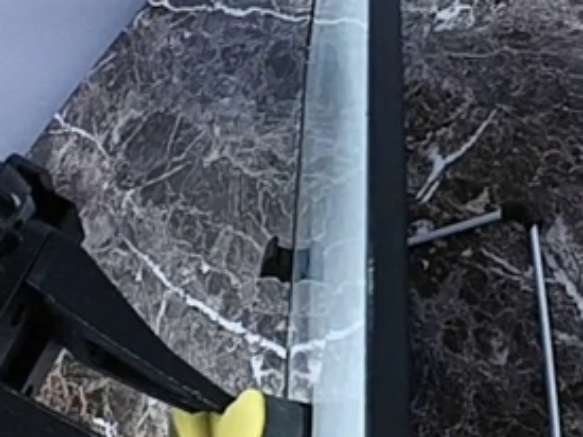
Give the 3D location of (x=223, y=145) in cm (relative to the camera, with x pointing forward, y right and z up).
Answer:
(55.4, -5.2, 5.5)

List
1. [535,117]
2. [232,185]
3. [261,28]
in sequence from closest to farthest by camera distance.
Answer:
[535,117] < [232,185] < [261,28]

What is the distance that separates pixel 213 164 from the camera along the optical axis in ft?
1.805

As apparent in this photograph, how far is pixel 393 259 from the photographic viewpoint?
3.76 inches

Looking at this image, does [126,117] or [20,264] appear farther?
[126,117]

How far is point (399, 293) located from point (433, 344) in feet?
0.941

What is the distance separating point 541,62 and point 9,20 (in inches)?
22.63

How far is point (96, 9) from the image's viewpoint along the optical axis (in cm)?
78.1

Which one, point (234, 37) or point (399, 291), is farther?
point (234, 37)

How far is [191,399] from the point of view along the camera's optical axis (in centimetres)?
20.9

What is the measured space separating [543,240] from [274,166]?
21.2 centimetres

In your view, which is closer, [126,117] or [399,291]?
[399,291]

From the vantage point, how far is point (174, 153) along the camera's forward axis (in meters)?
0.591

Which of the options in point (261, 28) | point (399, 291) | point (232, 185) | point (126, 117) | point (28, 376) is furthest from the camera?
point (126, 117)

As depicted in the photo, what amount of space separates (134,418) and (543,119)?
0.328m

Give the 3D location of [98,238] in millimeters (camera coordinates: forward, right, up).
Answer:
(605, -164, -18)

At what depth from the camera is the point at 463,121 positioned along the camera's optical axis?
421mm

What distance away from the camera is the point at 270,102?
1.779 ft

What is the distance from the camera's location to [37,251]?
0.645 feet

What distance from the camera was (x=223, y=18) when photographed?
64.4cm

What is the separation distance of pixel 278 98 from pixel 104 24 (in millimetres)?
351

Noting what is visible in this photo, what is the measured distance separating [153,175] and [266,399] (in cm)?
42.9

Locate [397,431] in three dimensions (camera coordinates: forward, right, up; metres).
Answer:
(0.084, 0.012, -0.026)
